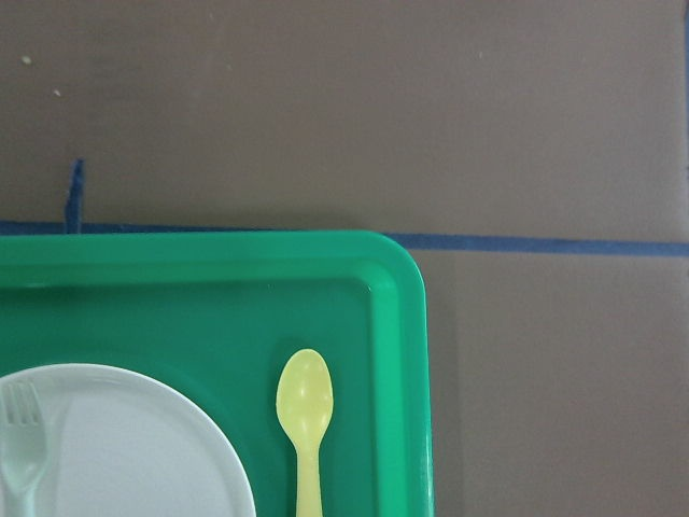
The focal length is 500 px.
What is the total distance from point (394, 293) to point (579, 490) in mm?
188

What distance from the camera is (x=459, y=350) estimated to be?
0.317 metres

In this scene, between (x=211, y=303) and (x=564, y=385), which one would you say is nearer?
(x=211, y=303)

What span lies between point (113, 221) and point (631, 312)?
13.22 inches

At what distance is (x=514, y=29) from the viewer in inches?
13.03

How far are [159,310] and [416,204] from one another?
0.547ft

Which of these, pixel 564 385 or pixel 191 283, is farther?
pixel 564 385

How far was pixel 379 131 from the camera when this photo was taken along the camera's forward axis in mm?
313

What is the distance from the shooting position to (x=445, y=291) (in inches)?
12.46

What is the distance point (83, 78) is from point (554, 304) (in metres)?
0.320

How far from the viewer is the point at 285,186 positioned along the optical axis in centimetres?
30.3

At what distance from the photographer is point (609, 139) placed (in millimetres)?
340

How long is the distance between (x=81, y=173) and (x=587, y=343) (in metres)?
0.332

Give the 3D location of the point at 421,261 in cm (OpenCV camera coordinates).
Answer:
(4.8, 0.0, 31.5)

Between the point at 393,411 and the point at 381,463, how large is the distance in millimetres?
36

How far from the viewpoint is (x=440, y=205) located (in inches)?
12.53

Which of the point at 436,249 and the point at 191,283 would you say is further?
the point at 436,249

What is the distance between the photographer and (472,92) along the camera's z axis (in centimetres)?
32.5

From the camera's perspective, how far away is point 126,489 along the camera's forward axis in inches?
10.71

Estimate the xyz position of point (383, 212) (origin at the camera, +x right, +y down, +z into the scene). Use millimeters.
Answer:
(25, -30, 312)

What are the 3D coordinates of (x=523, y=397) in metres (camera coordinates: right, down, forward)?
(0.116, 0.089, 0.323)
